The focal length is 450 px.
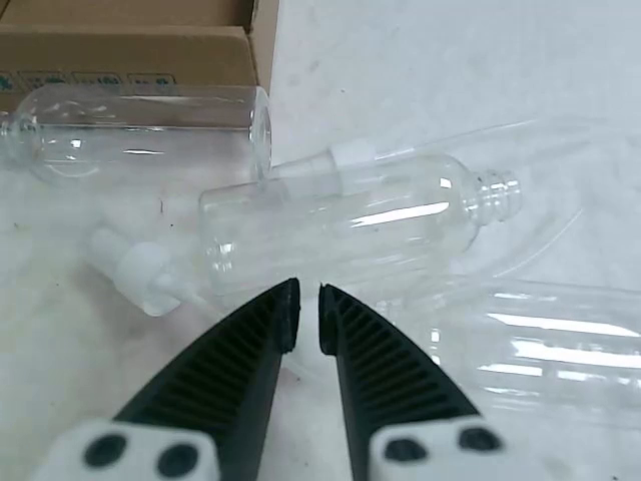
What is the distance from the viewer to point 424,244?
185 mm

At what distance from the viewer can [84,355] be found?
16.2cm

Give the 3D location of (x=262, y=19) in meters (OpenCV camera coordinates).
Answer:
(-0.029, -0.096, 0.197)

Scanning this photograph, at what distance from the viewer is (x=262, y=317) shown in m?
0.119

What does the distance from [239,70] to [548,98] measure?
0.149 metres

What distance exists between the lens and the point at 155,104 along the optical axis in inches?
7.91

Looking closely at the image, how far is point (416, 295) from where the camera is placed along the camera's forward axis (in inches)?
6.91

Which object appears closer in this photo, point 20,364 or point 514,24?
point 20,364

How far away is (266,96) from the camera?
211mm

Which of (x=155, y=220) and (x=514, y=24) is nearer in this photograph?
(x=155, y=220)

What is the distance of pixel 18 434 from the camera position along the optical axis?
148 millimetres

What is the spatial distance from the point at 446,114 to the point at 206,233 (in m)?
0.125

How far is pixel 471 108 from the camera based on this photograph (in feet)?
0.719

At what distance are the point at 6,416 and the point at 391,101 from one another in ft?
0.656

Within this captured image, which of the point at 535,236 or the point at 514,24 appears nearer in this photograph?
the point at 535,236

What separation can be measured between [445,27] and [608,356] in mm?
181

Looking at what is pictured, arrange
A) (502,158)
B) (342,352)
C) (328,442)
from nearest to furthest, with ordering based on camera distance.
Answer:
(342,352)
(328,442)
(502,158)

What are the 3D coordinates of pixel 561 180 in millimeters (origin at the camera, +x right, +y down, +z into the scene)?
(103, -26, 201)

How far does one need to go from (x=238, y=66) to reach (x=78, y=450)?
15.6 cm

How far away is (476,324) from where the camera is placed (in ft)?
0.560

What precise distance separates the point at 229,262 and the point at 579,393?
13.7cm

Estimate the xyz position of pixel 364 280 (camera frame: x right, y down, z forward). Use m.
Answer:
(0.014, 0.016, 0.178)

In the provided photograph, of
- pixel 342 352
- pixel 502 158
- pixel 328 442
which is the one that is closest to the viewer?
pixel 342 352
